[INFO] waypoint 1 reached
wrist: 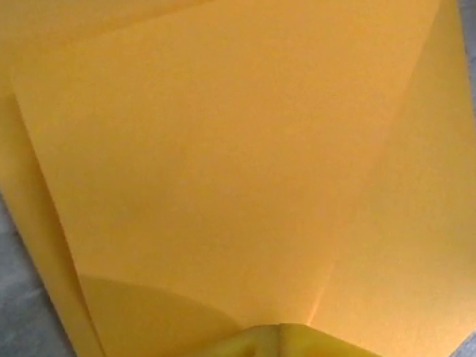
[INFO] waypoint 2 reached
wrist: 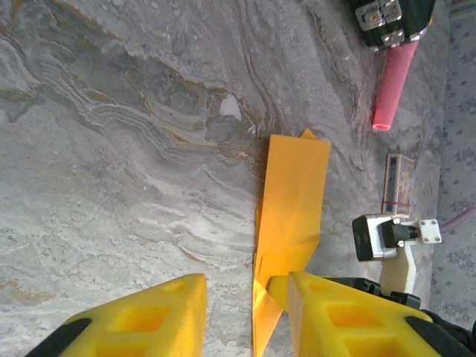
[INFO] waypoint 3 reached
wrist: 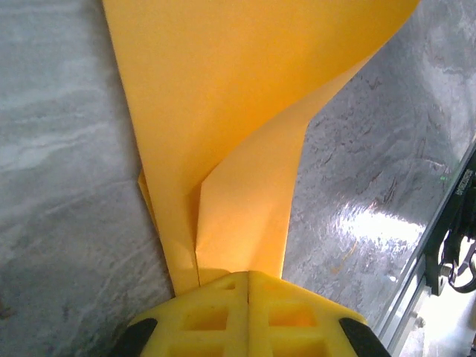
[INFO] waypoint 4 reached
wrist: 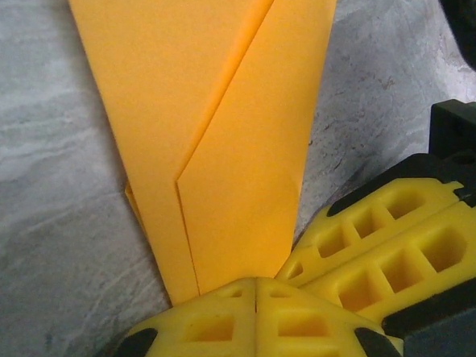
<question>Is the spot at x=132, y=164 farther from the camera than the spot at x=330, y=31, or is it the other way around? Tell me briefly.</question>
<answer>The spot at x=330, y=31, by depth.</answer>
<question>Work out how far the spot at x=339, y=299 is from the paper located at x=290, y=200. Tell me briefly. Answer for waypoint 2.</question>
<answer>Around 19.8 centimetres, point to point.</answer>
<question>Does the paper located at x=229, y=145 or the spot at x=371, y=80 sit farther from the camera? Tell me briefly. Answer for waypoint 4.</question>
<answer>It's the spot at x=371, y=80.</answer>
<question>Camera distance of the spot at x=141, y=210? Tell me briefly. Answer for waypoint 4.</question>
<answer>Roughly 6.5 centimetres.</answer>
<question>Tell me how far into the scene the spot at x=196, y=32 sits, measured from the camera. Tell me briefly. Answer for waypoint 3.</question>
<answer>6.6 centimetres from the camera.</answer>
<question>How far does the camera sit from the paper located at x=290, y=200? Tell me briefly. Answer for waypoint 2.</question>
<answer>About 26.8 centimetres.</answer>
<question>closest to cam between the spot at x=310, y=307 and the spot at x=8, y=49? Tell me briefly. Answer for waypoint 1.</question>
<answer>Pretty sure it's the spot at x=8, y=49.</answer>
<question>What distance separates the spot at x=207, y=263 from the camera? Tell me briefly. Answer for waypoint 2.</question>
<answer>Around 21.4 centimetres.</answer>
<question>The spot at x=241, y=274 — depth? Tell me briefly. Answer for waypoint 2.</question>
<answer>About 23.7 centimetres from the camera.</answer>
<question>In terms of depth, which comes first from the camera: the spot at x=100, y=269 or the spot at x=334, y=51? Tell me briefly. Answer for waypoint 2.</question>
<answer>It's the spot at x=100, y=269.</answer>
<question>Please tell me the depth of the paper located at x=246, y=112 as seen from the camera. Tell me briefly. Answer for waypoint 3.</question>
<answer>8.0 centimetres or so.</answer>
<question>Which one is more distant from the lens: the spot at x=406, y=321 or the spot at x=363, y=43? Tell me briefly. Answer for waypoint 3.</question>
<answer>The spot at x=406, y=321 sits farther back.</answer>
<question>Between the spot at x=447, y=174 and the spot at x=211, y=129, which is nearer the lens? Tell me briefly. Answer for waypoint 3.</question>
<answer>The nearer one is the spot at x=211, y=129.</answer>
